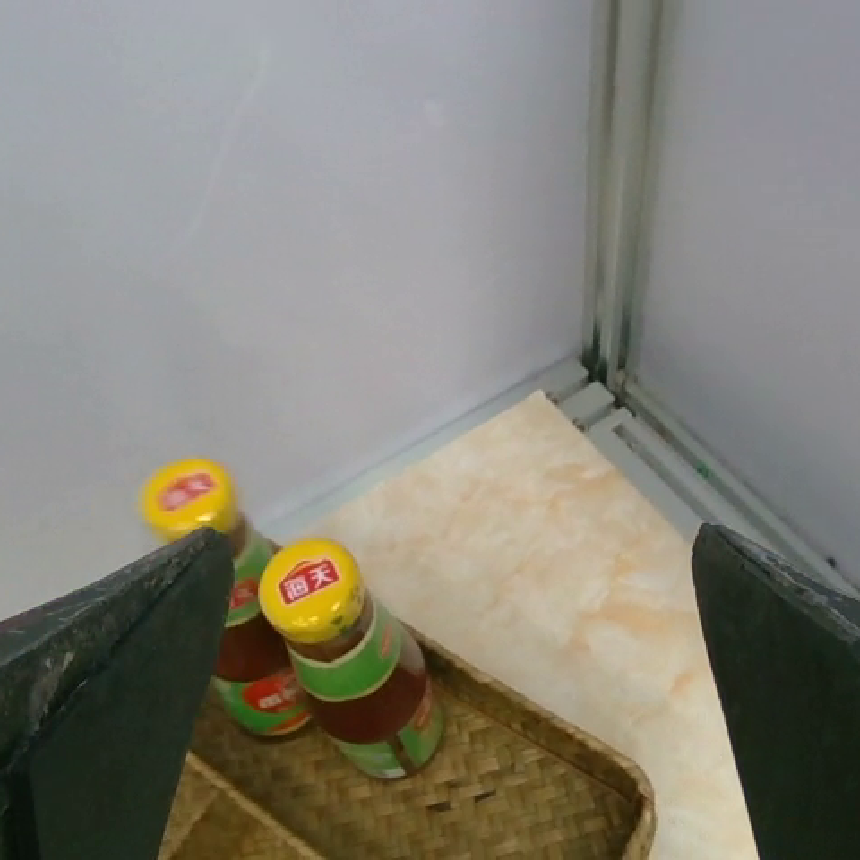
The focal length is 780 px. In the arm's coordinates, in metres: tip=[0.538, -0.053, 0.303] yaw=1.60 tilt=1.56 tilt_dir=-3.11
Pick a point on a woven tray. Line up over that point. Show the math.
Woven tray: pixel (527, 792)
Going straight down, the gripper lands at: (532, 856)
Error right in the image ≈ -0.001 m
Error up in the image ≈ 0.028 m
Image right, in the arm's axes = (cos(yaw), sin(yaw)) = (cos(1.60), sin(1.60)) = (-0.029, 1.000)
Image up, in the arm's axes = (-sin(yaw), cos(yaw)) = (-1.000, -0.029)
Move = error right × image right + error up × image up = -0.001 × (-0.029, 1.000) + 0.028 × (-1.000, -0.029) = (-0.028, -0.002) m
New position = tip + move = (0.538, -0.053) + (-0.028, -0.002) = (0.510, -0.055) m
Length of the move = √((-0.028)² + (-0.002)²) = 0.028 m
Lined up before the move (within 0.02 m)? 0.028 ≥ 0.02, so no
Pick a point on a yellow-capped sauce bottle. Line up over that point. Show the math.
Yellow-capped sauce bottle: pixel (357, 658)
Going straight down, the gripper lands at: (532, 856)
Error right in the image ≈ -0.053 m
Error up in the image ≈ 0.036 m
Image right, in the arm's axes = (cos(yaw), sin(yaw)) = (cos(1.60), sin(1.60)) = (-0.029, 1.000)
Image up, in the arm's axes = (-sin(yaw), cos(yaw)) = (-1.000, -0.029)
Move = error right × image right + error up × image up = -0.053 × (-0.029, 1.000) + 0.036 × (-1.000, -0.029) = (-0.034, -0.054) m
New position = tip + move = (0.538, -0.053) + (-0.034, -0.054) = (0.504, -0.107) m
Length of the move = √((-0.034)² + (-0.054)²) = 0.064 m
Lined up before the move (within 0.02 m)? 0.064 ≥ 0.02, so no
